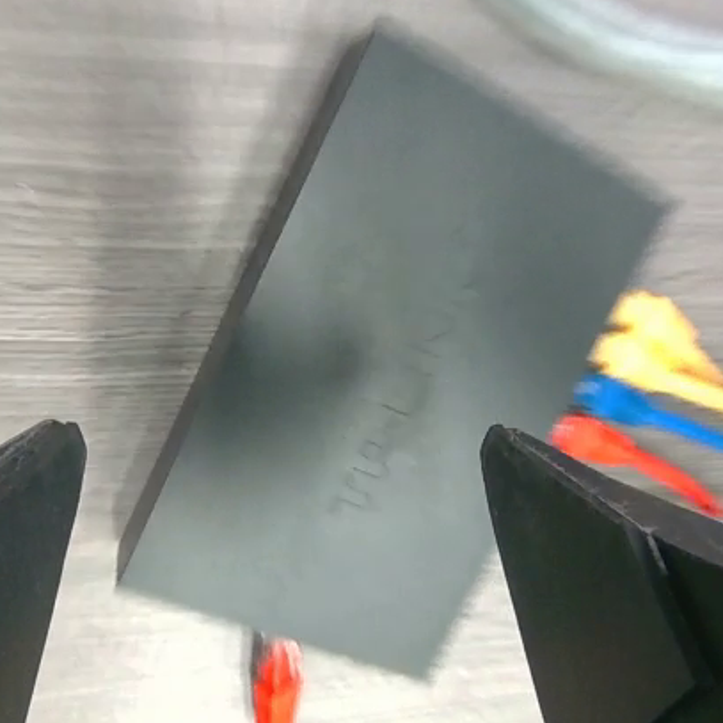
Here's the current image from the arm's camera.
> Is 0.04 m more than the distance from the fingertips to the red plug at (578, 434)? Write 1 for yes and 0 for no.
0
